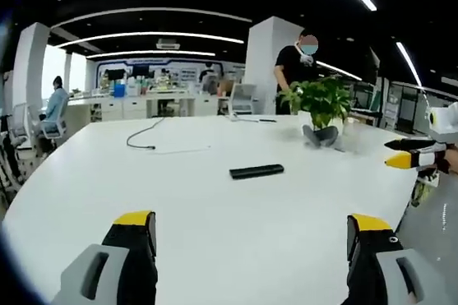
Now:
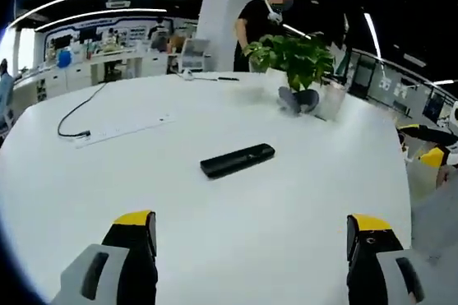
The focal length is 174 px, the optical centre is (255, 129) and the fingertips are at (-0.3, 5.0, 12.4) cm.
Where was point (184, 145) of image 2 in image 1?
[222, 164]
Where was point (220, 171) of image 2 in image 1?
[243, 175]
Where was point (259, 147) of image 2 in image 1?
[275, 165]
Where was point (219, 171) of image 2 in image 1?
[242, 175]
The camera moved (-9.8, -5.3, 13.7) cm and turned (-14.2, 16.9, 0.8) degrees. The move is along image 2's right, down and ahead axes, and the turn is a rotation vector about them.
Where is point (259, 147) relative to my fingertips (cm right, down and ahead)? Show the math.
In image 1: (275, 165)
Lens distortion: small
Without the rotation = (275, 165) rotated by (14.2, -16.9, -0.8) degrees = (223, 121)
Parallax in x = 223 - 259 = -36 px
Pixels from centre = 223 - 255 = -32 px
Depth = (focal length · move right - pixels from centre · move ahead) / parallax = (174 · (-9.8) - (-32) · 13.7) / (-36) = (-1705.2 - (-438.4)) / (-36) = -1266.8 / (-36) = 35.2 cm
Right of the camera = (x - centre x) · depth / focal length = (259 - 255) · 35.2 / 174 = 0.8 cm
Down from the camera = (y - centre y) · depth / focal length = (147 - 129) · 35.2 / 174 = 3.6 cm
Offset = (right, down, depth) - fingertips = (0.8, 3.6, 35.2) - (-0.3, 5.0, 12.4) = (1.1, -1.4, 22.8) cm
Between the fingers? no
